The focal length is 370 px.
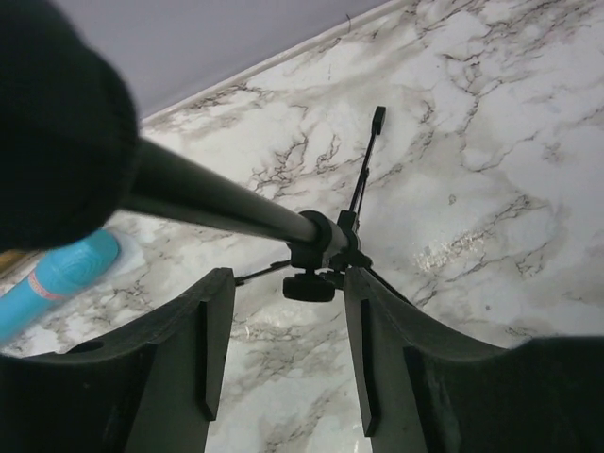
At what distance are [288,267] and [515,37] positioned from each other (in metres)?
0.256

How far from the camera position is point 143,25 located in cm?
26.5

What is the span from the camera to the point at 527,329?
265 millimetres

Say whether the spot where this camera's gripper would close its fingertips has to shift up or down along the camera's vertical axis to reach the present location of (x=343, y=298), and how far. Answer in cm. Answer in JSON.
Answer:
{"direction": "down", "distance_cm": 3.7}

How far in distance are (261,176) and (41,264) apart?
0.671ft

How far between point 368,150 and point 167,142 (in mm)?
188

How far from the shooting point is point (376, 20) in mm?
313

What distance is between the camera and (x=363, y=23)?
1.034 ft

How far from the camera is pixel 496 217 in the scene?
0.277m

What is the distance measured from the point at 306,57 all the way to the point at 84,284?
0.923 feet

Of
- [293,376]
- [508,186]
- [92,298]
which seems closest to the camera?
[508,186]

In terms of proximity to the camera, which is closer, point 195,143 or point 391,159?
point 391,159

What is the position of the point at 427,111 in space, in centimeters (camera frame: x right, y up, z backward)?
(9.8, 9.4, -29.6)

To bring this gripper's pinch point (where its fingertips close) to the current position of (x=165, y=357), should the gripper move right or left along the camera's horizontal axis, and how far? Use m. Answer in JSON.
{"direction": "left", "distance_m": 0.023}

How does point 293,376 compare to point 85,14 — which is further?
point 293,376

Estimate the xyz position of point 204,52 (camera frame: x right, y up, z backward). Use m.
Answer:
(-0.085, 0.149, -0.311)

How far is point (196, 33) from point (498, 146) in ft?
0.822

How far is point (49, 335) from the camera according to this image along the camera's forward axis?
35.7cm

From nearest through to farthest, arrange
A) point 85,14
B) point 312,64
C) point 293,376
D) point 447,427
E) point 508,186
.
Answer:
1. point 447,427
2. point 85,14
3. point 508,186
4. point 293,376
5. point 312,64

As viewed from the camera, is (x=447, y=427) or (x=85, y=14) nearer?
(x=447, y=427)

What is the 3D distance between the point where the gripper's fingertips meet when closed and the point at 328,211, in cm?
16.3

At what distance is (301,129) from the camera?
1.044 feet

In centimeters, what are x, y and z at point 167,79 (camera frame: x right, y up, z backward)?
(-12.2, 13.3, -32.8)

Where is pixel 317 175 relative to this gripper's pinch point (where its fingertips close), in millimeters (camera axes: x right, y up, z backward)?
(17, 64, -162)

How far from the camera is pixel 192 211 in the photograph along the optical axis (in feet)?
0.241

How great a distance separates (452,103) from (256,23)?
0.560 feet

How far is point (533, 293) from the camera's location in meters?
0.266
